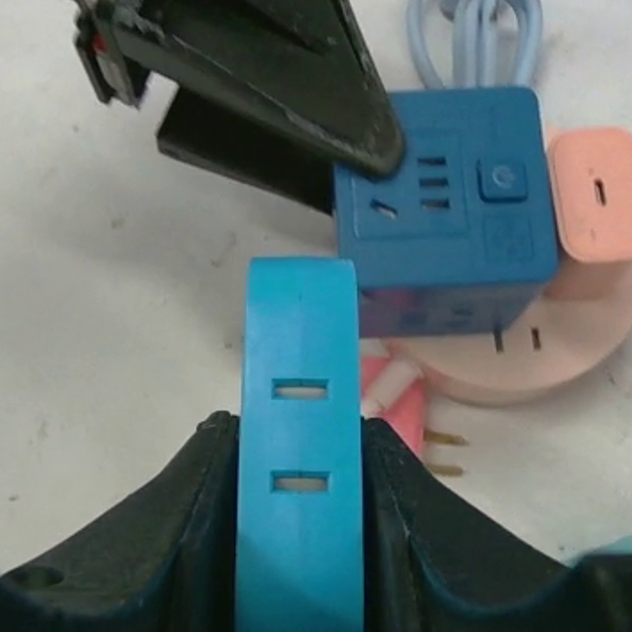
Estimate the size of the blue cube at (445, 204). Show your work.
Real size ≈ 7.3 cm
Endpoints: (439, 90), (452, 332)
Size in pixels = √((452 - 439)² + (332 - 90)²) = 242 px
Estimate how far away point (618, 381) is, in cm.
28.8
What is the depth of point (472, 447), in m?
0.287
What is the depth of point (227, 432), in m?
0.128
